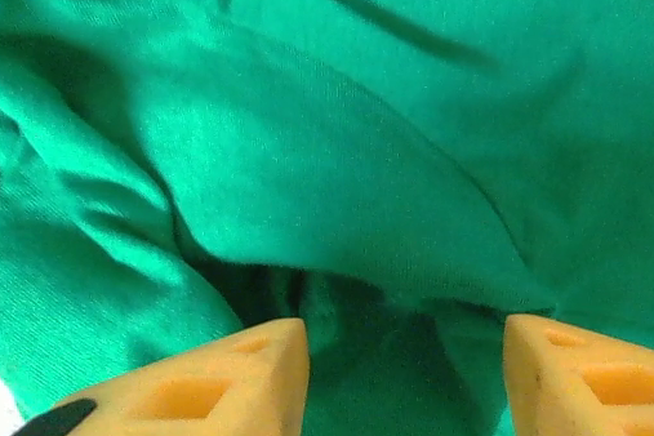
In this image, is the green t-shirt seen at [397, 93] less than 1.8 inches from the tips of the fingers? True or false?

False

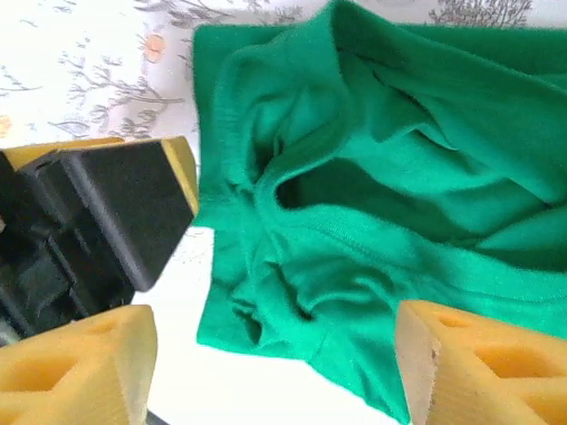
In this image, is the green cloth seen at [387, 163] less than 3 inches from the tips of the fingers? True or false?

False

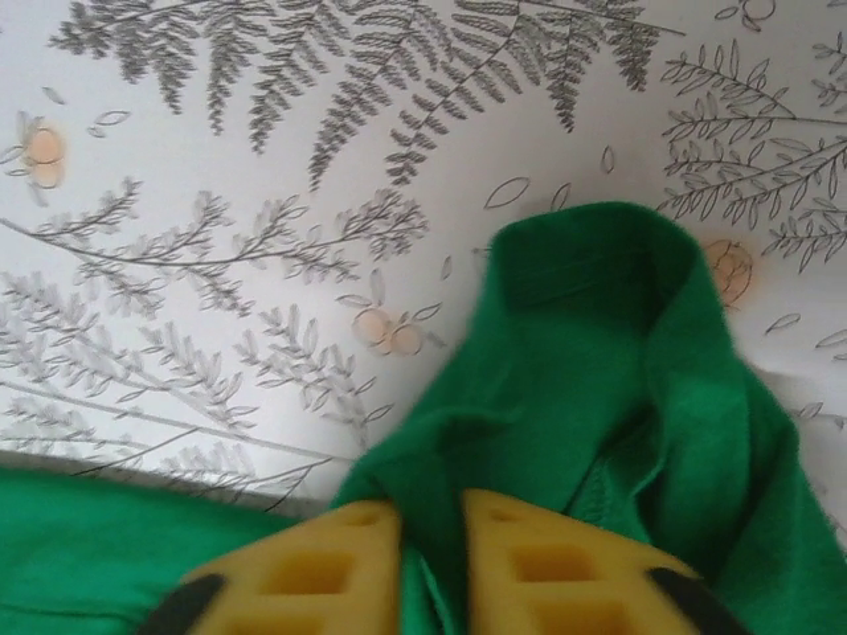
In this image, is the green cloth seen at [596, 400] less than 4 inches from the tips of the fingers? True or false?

True

